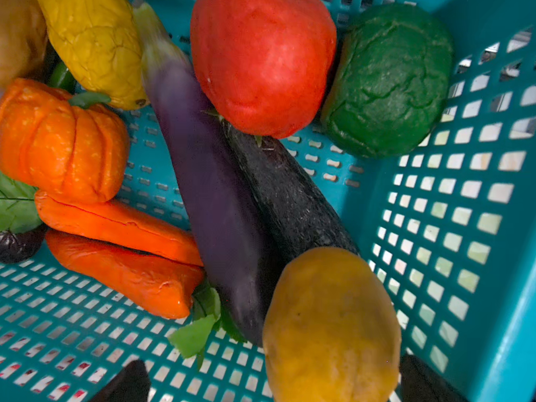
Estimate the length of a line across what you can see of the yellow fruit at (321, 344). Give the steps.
Actual span ≈ 5.1 cm
Edges: (263, 344), (399, 344)
Span in the image = 399 − 263 = 136 px
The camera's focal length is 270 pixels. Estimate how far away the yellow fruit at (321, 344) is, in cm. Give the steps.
Depth = focal length × actual span / span in the image = 270 × 5.1 / 136 = 10.1 cm
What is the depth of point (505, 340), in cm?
8.6
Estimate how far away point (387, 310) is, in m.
0.104
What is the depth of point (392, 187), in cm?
16.5
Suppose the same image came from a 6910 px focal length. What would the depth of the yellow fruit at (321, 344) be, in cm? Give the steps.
Depth = focal length × actual span / span in the image = 6910 × 5.1 / 136 = 259.1 cm
